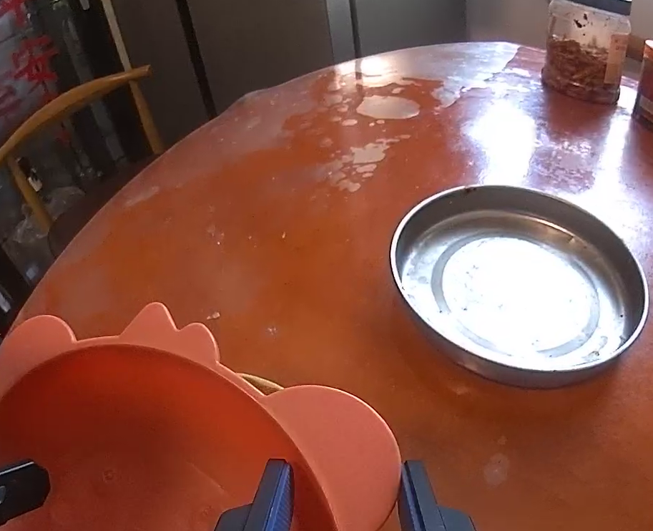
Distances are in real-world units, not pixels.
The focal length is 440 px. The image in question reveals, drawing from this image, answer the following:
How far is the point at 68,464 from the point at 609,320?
0.864ft

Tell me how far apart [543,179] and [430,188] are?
91 millimetres

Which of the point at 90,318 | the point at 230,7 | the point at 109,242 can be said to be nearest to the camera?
the point at 90,318

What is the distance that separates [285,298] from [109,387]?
0.116 m

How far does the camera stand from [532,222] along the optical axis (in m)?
0.254

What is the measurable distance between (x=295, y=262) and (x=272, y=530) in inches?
7.37

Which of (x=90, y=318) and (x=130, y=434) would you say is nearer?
(x=130, y=434)

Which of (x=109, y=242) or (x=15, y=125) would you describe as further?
(x=15, y=125)

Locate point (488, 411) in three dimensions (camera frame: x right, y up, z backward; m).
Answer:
(0.070, -0.061, -0.173)

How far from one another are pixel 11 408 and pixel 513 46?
2.449ft

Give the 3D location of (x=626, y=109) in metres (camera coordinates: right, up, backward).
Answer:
(0.345, 0.207, -0.415)

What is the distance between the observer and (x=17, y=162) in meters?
0.912

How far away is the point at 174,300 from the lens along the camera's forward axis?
25.1cm

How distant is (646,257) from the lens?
23.2 cm

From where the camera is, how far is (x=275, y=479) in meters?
0.101

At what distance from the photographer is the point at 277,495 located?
9.5 centimetres

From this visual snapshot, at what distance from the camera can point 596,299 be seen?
0.211 meters

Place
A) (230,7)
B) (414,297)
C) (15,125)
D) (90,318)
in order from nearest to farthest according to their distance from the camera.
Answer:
(414,297), (90,318), (230,7), (15,125)

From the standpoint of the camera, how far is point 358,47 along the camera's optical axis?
2.921ft

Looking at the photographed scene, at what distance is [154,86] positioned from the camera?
4.345ft

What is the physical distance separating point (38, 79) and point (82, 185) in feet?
1.585

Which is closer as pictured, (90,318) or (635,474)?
(635,474)

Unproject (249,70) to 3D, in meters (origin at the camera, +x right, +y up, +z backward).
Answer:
(-0.192, 0.497, -1.025)
